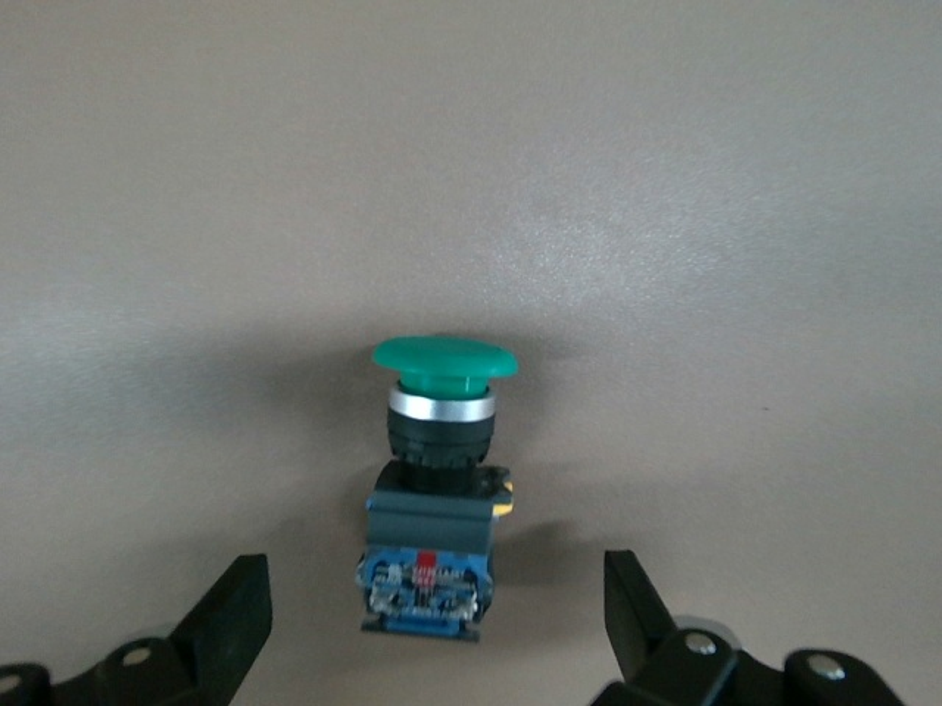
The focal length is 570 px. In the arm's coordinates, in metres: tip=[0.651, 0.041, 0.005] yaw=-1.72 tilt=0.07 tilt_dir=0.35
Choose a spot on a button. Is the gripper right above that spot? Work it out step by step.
Button: pixel (439, 471)
Spot straight below the gripper: (436, 562)
Error right in the image ~ 0.002 m
Error up in the image ~ 0.029 m
Image right, in the arm's axes = (cos(yaw), sin(yaw)) = (cos(-1.72), sin(-1.72)) = (-0.149, -0.989)
Image up, in the arm's axes = (-sin(yaw), cos(yaw)) = (0.989, -0.149)
Move = error right * image right + error up * image up = 0.002 * (-0.149, -0.989) + 0.029 * (0.989, -0.149) = (0.028, -0.006) m
New position = tip + move = (0.651, 0.041) + (0.028, -0.006) = (0.679, 0.035) m
Length of the move = sqrt(0.028**2 + (-0.006)**2) = 0.029 m
Lined up (within 0.02 m)? 0.029 >= 0.02, so no
